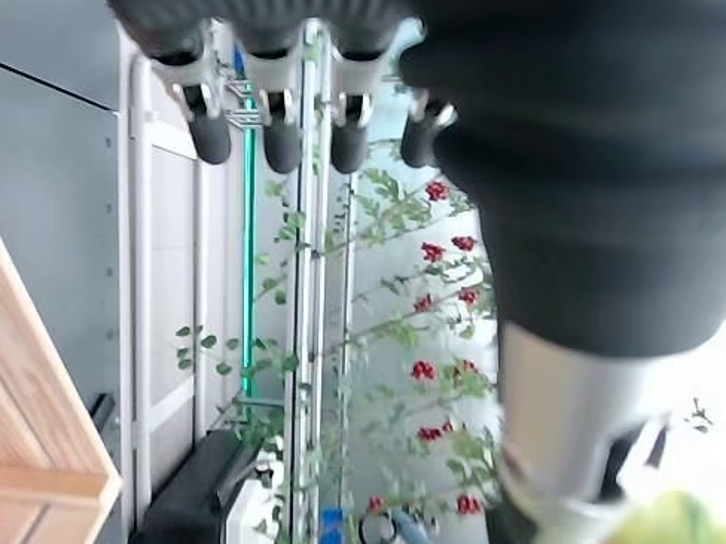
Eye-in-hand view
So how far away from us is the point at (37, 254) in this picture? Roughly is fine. 54cm
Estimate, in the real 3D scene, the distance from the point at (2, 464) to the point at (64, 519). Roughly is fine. 10cm
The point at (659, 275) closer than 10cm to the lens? Yes
